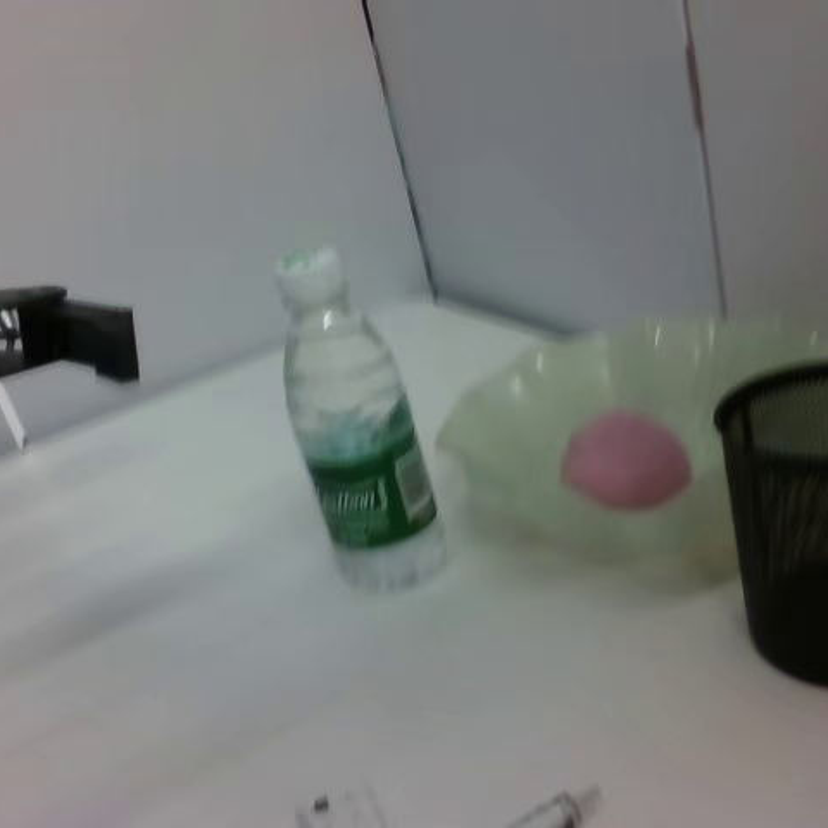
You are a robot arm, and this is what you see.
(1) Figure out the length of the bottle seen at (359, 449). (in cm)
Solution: 17.8 cm end to end.
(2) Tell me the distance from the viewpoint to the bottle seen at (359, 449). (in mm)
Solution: It's roughly 502 mm from the lens.
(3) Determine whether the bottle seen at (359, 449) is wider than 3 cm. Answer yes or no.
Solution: yes
